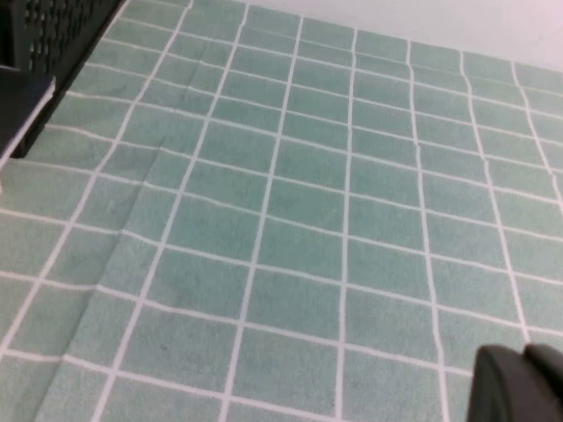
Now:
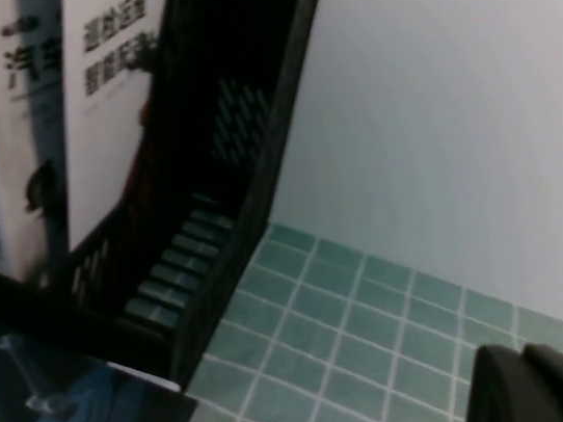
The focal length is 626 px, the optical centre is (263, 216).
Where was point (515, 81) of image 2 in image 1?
out of view
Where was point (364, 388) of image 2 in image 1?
[257, 111]
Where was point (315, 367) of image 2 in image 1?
[201, 97]
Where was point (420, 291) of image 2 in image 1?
[310, 34]
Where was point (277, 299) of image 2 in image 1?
[151, 45]
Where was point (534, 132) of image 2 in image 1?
out of view
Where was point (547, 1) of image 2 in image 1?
out of view
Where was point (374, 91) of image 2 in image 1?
out of view
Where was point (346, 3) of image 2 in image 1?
out of view
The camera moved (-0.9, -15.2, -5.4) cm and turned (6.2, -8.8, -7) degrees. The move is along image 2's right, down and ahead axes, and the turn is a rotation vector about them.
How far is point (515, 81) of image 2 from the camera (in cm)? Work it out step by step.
In image 1: out of view, so can't triangulate
Depth by eye ≈ 46.1 cm
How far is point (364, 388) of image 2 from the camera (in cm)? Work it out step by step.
In image 1: (257, 111)
Lens distortion: small
Corrected for the turn = (257, 111) rotated by (-6.2, 8.8, 7) degrees = (362, 185)
Parallax in y = 185 - 388 = -203 px
Pixels from centre = 185 - 216 = -31 px
Depth = (focal length × move down - pixels from centre × move ahead) / parallax = (626 × (-15.2) - (-31) × (-5.4)) / (-203) = (-9515.2 - 167.4) / (-203) = -9682.6 / (-203) = 47.7 cm
